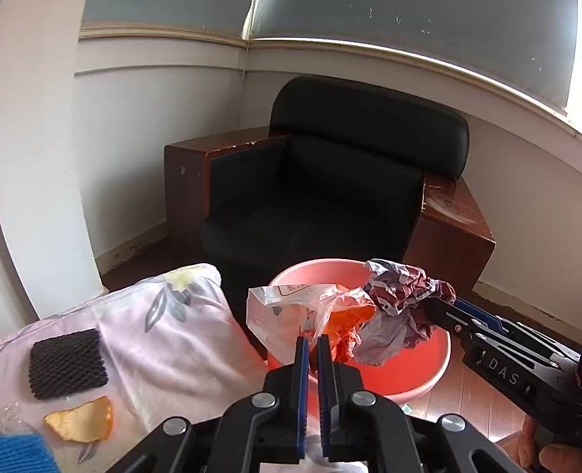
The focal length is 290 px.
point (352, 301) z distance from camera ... 6 inches.
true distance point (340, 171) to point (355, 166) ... 2 inches.
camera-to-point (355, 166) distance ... 40 inches.
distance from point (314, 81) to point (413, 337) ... 47 inches.
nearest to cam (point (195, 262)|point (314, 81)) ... Point (195, 262).
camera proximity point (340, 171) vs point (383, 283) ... Point (383, 283).
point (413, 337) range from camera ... 8 inches.
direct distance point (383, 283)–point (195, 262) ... 32 inches.
